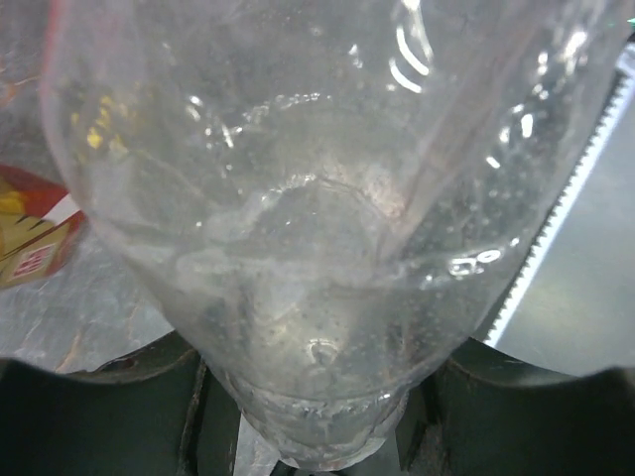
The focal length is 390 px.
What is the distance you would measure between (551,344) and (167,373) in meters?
0.398

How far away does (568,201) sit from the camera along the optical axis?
1.187 feet

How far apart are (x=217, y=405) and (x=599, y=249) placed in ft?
1.334

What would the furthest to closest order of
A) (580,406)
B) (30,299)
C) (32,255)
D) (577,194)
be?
(577,194)
(30,299)
(32,255)
(580,406)

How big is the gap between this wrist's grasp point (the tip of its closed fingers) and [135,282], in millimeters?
190

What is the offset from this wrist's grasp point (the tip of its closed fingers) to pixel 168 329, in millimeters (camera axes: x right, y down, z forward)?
(-114, 48, 140)

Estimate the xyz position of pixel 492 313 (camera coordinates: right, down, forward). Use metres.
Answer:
(0.154, 0.068, 0.353)

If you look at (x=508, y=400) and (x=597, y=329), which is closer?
(x=508, y=400)

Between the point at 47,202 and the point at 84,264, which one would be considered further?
the point at 84,264

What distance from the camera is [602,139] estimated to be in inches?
14.37

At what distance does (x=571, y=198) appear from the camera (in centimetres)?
36.3

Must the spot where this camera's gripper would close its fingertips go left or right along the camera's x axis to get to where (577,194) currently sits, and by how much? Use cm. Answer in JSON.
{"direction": "right", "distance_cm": 24.3}

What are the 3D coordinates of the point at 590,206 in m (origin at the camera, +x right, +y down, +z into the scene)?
(0.256, -0.031, 0.369)

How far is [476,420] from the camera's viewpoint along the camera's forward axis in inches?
2.25

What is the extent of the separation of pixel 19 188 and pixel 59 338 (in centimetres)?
12.1

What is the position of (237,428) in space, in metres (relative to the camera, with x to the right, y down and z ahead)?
(-0.027, 0.059, 0.120)

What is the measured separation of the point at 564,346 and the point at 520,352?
1.96 inches

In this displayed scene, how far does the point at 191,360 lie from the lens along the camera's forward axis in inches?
3.14

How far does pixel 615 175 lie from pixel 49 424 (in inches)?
18.21

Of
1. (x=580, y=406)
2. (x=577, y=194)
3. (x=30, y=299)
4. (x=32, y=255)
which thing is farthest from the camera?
(x=577, y=194)

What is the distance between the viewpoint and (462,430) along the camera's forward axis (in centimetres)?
6.3

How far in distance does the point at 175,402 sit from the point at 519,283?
0.353 m

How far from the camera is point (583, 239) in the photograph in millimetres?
370

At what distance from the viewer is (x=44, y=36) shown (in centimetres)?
25.5

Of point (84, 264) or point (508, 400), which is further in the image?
point (84, 264)

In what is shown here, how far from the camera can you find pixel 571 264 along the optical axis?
1.210 feet

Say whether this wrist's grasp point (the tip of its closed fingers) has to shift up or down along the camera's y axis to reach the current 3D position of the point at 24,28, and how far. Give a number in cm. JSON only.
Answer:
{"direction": "up", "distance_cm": 15.8}
